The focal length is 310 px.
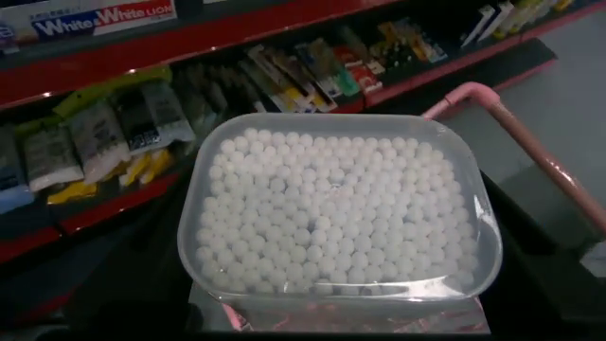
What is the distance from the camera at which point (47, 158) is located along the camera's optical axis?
2.247ft

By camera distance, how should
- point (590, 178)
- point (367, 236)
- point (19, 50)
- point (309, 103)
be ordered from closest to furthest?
point (367, 236) → point (19, 50) → point (309, 103) → point (590, 178)

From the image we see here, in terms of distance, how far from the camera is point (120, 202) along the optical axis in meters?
0.730

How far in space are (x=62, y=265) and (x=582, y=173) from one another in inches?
95.05

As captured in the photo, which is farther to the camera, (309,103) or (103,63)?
(309,103)

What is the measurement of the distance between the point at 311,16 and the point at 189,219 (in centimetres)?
50.4

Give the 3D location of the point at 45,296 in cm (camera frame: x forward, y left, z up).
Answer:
(96.1, 78.0, -37.9)

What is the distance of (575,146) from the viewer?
1732 millimetres

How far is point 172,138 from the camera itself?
69.6 centimetres

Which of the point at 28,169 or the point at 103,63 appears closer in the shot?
the point at 103,63

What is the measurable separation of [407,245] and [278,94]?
84.0 centimetres

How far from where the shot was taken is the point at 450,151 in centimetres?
9.5

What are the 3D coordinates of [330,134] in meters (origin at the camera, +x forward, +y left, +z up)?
(0.096, -0.010, 0.012)

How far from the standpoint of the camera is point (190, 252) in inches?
3.07

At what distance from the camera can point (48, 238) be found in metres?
0.689

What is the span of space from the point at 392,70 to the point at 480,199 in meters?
1.011

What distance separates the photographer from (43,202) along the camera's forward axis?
2.245 feet

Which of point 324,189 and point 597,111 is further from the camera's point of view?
point 597,111

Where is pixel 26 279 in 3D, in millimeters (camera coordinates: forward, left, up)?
(956, 836, -327)

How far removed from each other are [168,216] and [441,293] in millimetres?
74

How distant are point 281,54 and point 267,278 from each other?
3.059 feet

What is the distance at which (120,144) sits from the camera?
68.2 centimetres

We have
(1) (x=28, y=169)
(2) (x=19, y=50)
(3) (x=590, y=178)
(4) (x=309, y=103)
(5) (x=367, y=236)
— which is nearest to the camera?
(5) (x=367, y=236)
